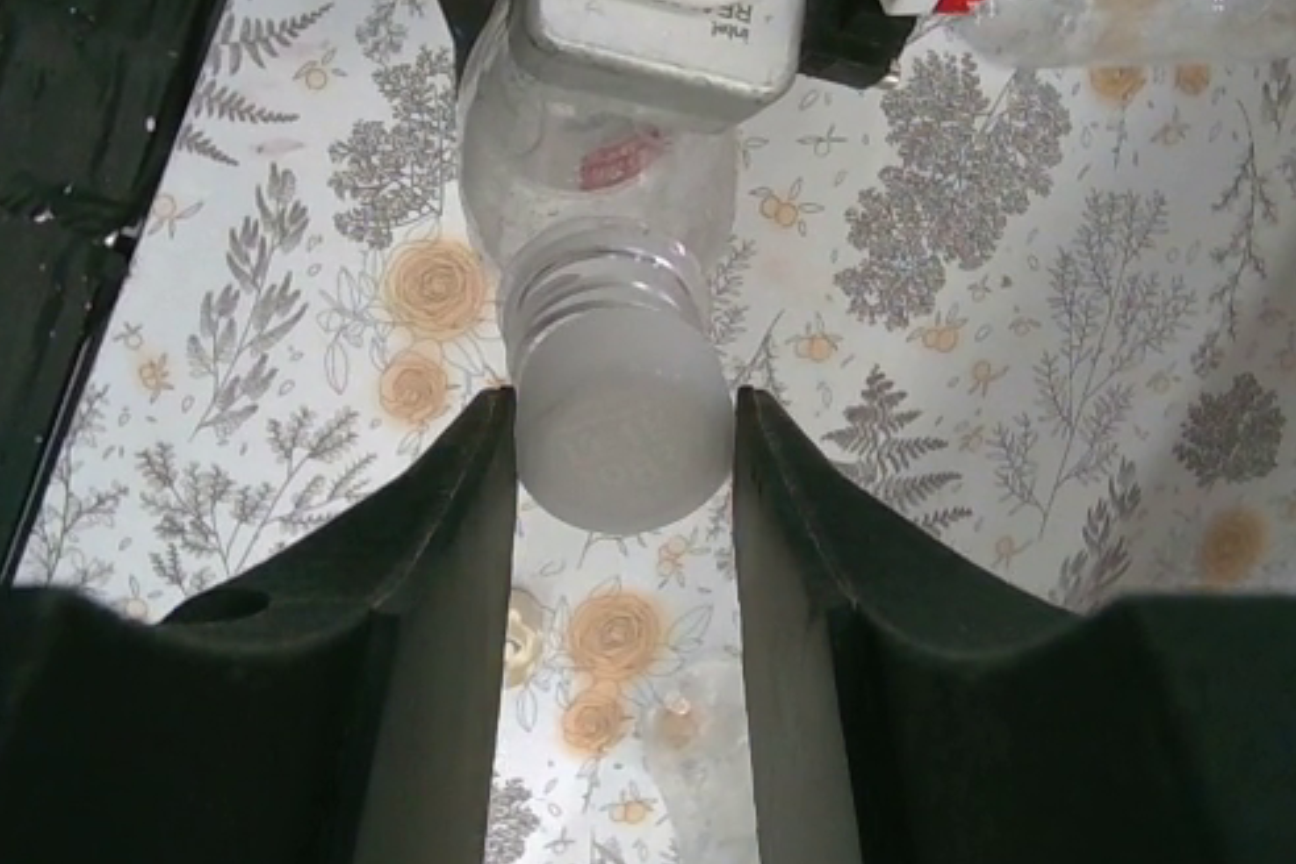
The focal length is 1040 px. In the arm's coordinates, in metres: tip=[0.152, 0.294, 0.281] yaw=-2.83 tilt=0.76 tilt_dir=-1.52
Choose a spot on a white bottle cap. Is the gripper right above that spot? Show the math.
White bottle cap: pixel (620, 417)
Spot straight below the gripper: (628, 413)
Offset right in the picture ≈ -0.003 m
Offset up in the picture ≈ 0.002 m
Picture right, in the arm's axes = (cos(yaw), sin(yaw)) = (cos(-2.83), sin(-2.83)) = (-0.952, -0.307)
Picture up, in the arm's axes = (-sin(yaw), cos(yaw)) = (0.307, -0.952)
Move = offset right × picture right + offset up × picture up = -0.003 × (-0.952, -0.307) + 0.002 × (0.307, -0.952) = (0.003, -0.001) m
Target = tip + move = (0.152, 0.294) + (0.003, -0.001) = (0.155, 0.293) m
Distance to move = √(0.003² + (-0.001)²) = 0.003 m
Lined up (within 0.02 m)? 0.003 < 0.02, so yes
